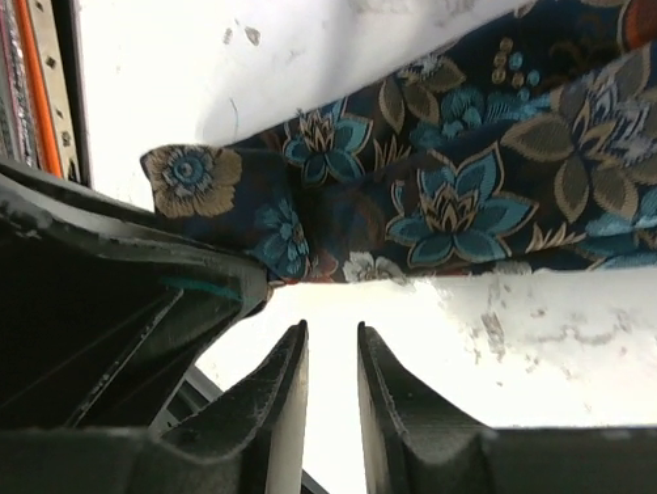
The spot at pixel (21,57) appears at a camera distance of 21.2 cm.
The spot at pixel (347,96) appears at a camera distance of 14.0 cm.
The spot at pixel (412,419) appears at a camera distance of 8.0 cm.
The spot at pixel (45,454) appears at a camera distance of 3.4 cm.
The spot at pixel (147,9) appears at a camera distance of 18.8 cm.
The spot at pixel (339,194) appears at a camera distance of 14.8 cm.
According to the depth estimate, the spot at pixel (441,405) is 8.7 cm from the camera.
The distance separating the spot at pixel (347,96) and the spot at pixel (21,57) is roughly 15.3 cm.
